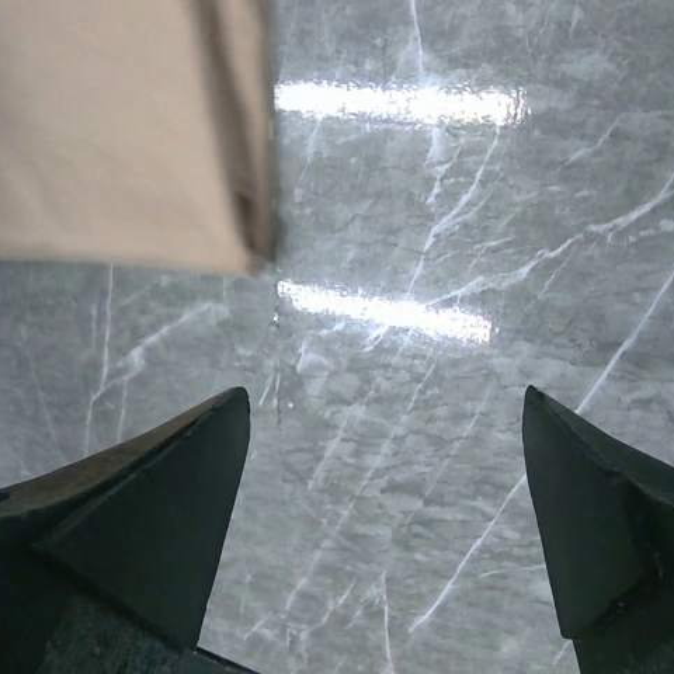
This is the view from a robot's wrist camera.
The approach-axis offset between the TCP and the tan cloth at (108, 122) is 220 millimetres.
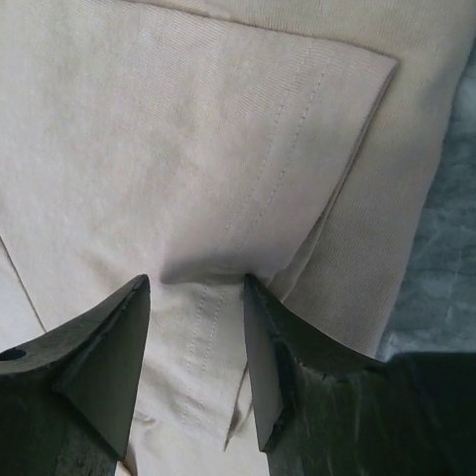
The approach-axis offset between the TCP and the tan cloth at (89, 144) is 48 millimetres.
